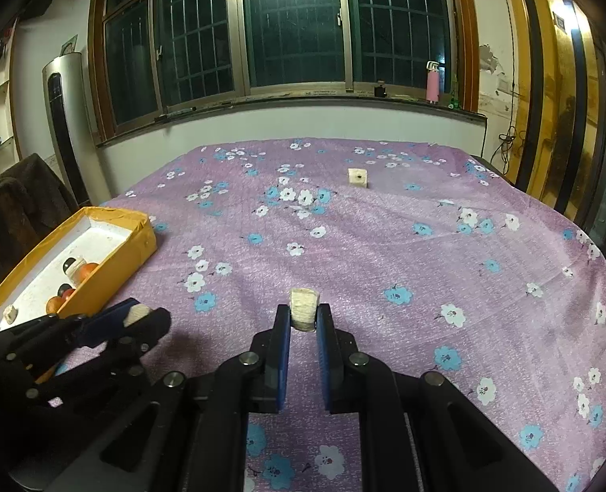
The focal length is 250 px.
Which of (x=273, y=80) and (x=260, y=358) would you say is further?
(x=273, y=80)

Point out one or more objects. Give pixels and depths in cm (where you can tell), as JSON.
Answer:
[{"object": "pale beige chunk", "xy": [303, 313], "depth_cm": 11.0}, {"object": "dark garment", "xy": [21, 203]}, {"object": "tray", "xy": [140, 243], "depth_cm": 23.0}]

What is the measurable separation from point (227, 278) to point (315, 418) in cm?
14.0

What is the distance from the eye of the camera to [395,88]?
0.998 meters

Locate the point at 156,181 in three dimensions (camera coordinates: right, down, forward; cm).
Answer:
(-32.4, -14.4, 46.2)

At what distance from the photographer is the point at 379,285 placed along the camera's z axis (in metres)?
0.197

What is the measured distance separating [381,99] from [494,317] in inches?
44.43

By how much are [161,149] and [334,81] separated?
45.21 inches

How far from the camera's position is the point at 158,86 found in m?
1.133

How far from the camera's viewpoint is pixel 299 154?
20.18 inches

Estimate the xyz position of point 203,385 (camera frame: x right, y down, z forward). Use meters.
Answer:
(-0.032, 0.045, 0.066)

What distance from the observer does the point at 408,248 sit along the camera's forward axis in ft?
0.760

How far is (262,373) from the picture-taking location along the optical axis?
7.2 cm

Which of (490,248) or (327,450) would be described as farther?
(490,248)

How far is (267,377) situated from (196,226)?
262 millimetres

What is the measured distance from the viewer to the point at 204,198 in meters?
0.359

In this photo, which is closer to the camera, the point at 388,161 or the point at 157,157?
the point at 388,161

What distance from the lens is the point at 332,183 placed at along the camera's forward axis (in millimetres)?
360
